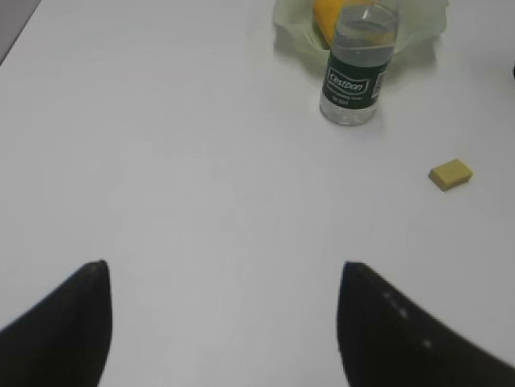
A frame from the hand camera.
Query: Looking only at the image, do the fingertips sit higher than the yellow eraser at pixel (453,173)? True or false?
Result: false
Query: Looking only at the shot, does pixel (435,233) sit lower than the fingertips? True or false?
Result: false
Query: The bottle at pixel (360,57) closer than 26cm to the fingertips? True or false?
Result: false
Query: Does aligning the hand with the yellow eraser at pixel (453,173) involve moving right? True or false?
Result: true
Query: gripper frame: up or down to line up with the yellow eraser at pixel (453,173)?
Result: down
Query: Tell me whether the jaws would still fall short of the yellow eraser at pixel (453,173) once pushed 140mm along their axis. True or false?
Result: true
